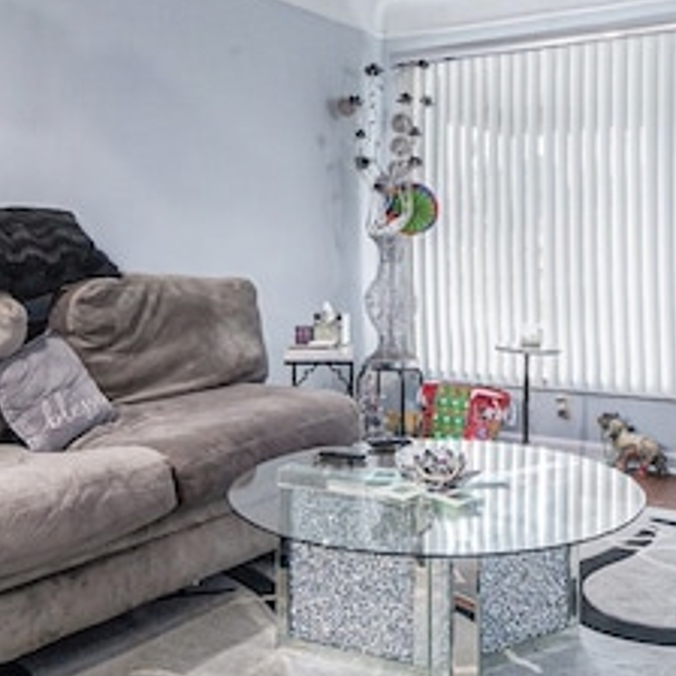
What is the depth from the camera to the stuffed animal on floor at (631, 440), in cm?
446.5
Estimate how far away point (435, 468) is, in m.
2.546
